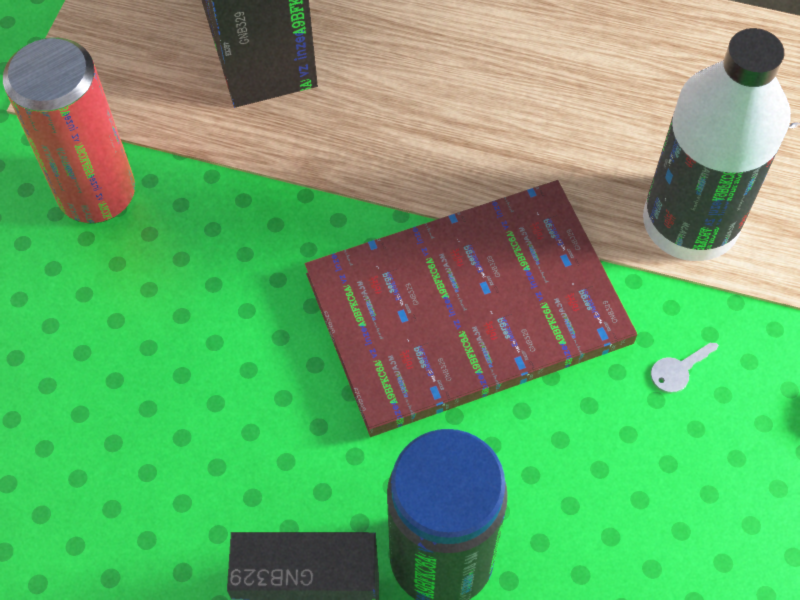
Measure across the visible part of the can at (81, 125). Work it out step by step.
Real size ≈ 5.2 cm
Opposite edges: (32, 148), (110, 112)
Apparent size = √((110 − 32)² + (148 − 112)²) = 86 px
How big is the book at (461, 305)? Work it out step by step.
Real size ≈ 17.7 cm
Opposite edges: (336, 350), (597, 257)
Apparent size = √((597 − 336)² + (350 − 257)²) = 277 px
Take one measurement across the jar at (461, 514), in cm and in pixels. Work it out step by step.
Real size ≈ 5.8 cm
Opposite edges: (388, 514), (504, 514)
Apparent size = 504 − 388 = 116 px
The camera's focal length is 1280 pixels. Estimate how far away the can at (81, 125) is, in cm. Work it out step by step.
Distance from the camera = focal length × real size ÷ apparent size = 1280 × 5.2 ÷ 86 = 77.4 cm
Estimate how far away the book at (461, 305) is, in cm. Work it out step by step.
Distance from the camera = focal length × real size ÷ apparent size = 1280 × 17.7 ÷ 277 = 81.8 cm
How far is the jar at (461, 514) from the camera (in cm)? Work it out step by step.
Distance from the camera = focal length × real size ÷ apparent size = 1280 × 5.8 ÷ 116 = 64.0 cm
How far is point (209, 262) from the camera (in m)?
0.83
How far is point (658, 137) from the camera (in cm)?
87.3
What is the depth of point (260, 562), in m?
0.65
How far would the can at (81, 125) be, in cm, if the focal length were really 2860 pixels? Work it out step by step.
Distance from the camera = focal length × real size ÷ apparent size = 2860 × 5.2 ÷ 86 = 172.9 cm
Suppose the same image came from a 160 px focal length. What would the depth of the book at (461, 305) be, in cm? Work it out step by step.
Distance from the camera = focal length × real size ÷ apparent size = 160 × 17.7 ÷ 277 = 10.2 cm
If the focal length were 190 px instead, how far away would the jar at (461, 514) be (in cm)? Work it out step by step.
Distance from the camera = focal length × real size ÷ apparent size = 190 × 5.8 ÷ 116 = 9.5 cm
